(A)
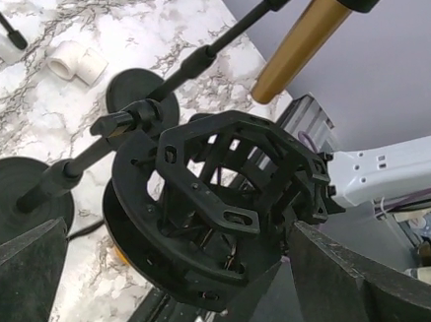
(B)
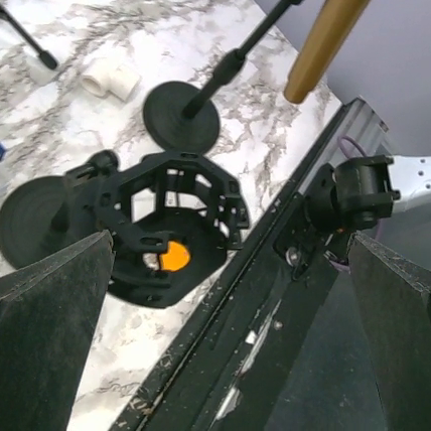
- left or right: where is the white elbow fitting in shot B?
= left
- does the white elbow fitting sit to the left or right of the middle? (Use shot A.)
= left
